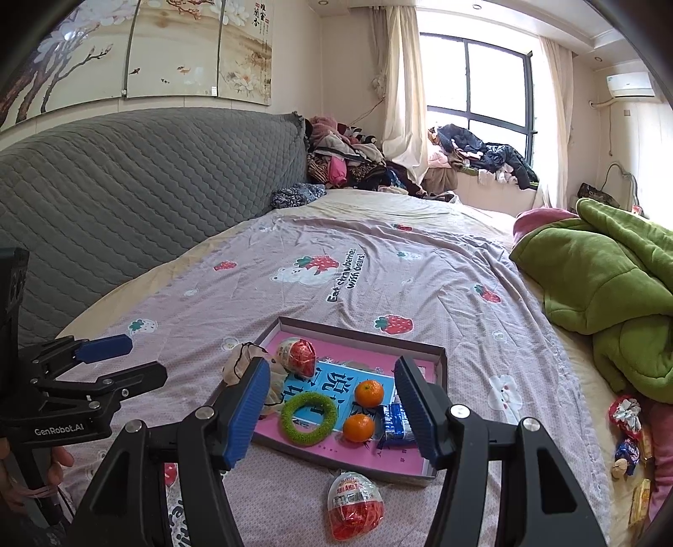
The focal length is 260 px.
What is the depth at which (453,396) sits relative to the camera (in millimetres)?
335

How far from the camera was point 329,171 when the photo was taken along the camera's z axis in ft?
5.60

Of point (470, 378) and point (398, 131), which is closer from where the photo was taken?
point (470, 378)

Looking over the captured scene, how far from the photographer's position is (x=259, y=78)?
4.141 ft

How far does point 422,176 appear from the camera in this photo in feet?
7.01

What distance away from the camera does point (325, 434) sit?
279mm

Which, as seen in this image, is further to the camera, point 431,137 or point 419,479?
point 431,137

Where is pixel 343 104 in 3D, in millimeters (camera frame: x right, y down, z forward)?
(93, -1981, 2164)

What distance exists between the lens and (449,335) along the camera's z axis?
45.1 centimetres

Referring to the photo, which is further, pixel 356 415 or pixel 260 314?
pixel 260 314

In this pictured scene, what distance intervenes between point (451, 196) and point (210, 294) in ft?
7.39

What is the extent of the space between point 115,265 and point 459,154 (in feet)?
9.67

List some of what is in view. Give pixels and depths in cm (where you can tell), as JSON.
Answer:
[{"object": "blue packet", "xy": [393, 425], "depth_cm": 27.3}, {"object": "green blanket", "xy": [610, 286]}, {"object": "pink floor", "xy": [410, 356]}, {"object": "red egg toy", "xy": [299, 356], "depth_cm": 36.0}, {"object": "green ring", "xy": [309, 415]}]

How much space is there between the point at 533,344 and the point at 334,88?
2892 millimetres

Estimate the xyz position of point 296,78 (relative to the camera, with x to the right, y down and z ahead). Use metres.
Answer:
(-0.336, -1.924, 1.685)

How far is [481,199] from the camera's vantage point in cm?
229.4

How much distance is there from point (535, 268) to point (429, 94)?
3059 mm

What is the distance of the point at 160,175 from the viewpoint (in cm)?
68.0
